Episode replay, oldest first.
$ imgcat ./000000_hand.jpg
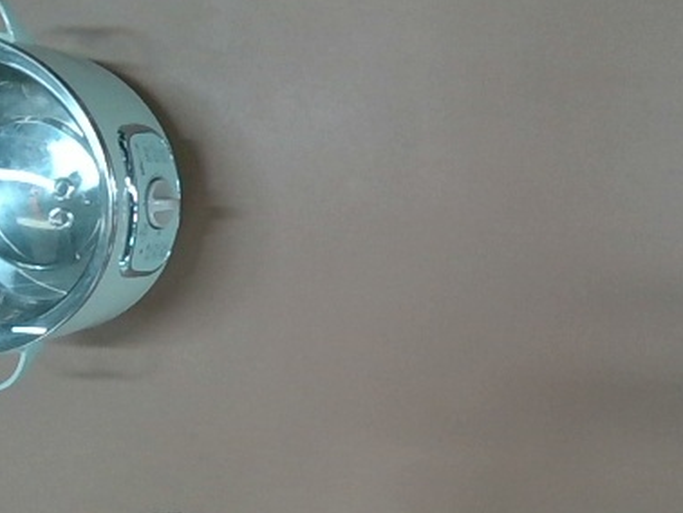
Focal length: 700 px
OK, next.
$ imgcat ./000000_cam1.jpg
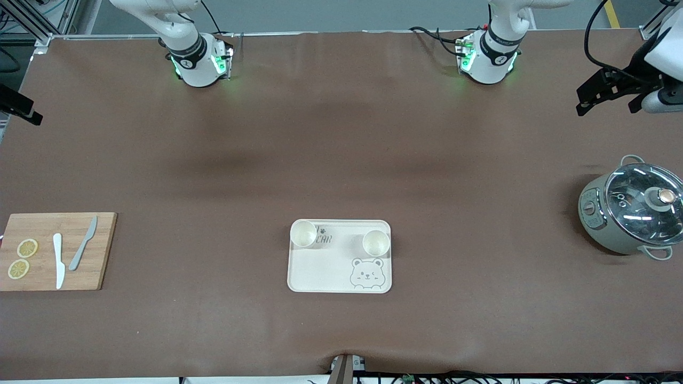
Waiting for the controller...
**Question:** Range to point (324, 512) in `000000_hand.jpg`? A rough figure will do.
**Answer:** Close to 682 millimeters.

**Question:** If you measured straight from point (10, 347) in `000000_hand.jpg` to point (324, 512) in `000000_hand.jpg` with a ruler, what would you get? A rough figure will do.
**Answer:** Roughly 316 millimeters.

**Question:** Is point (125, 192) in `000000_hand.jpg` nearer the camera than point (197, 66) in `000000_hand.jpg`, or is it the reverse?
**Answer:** I'd say point (125, 192) in `000000_hand.jpg`.

